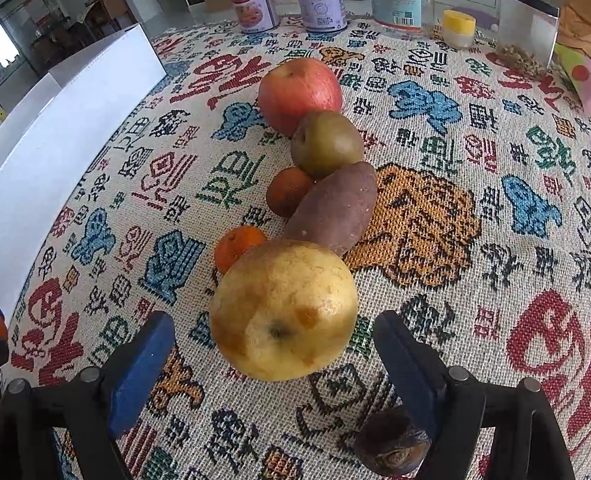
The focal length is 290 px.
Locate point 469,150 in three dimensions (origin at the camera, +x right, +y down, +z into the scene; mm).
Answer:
(139, -70, 191)

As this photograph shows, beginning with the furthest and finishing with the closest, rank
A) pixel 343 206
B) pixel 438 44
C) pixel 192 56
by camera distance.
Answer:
pixel 192 56
pixel 438 44
pixel 343 206

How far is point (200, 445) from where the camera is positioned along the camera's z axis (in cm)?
12.7

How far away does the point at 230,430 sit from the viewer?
0.429ft

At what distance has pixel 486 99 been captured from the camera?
21.9cm

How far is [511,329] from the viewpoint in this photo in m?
0.13

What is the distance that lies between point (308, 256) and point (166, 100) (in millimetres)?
316

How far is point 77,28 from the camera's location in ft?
7.51

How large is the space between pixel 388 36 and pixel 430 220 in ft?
0.96

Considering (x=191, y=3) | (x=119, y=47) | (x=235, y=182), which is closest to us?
(x=235, y=182)

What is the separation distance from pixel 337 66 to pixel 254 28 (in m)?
0.19

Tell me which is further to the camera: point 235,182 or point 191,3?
point 191,3

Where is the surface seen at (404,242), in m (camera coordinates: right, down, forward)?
(0.067, 0.002, 0.167)

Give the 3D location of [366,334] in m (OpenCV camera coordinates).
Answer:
(0.039, 0.050, 0.147)

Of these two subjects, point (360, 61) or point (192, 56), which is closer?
point (360, 61)

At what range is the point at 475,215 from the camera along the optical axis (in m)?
0.17

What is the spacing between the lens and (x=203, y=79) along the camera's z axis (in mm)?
313

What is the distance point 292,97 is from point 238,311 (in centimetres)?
15.2

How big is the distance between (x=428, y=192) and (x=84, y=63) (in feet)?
1.77

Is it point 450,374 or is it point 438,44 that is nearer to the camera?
point 450,374

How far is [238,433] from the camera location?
0.424 feet

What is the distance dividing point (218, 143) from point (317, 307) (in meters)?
0.19

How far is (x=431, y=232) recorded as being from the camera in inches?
6.57
